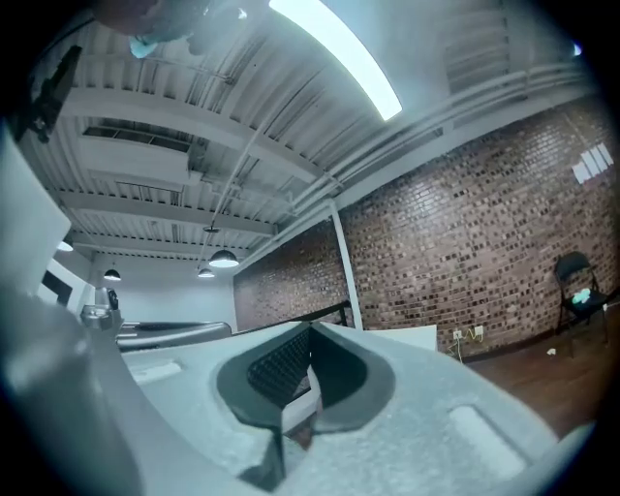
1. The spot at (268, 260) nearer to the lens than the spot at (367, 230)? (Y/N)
N.
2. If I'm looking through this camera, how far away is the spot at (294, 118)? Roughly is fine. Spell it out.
Four feet.
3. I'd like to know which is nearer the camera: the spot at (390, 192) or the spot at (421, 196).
The spot at (421, 196).
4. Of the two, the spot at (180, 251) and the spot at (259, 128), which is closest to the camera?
The spot at (259, 128).
